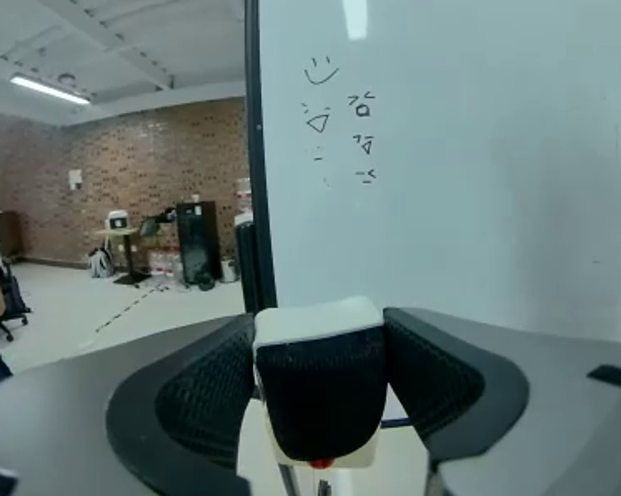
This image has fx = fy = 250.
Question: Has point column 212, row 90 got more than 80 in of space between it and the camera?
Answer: Yes

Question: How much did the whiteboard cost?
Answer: Can't tell from the photo

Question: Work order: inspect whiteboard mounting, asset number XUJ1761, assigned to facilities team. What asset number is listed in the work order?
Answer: The asset number listed is XUJ1761.

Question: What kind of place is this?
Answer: An indoor room with a brick wall

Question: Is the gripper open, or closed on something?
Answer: Closed on an object

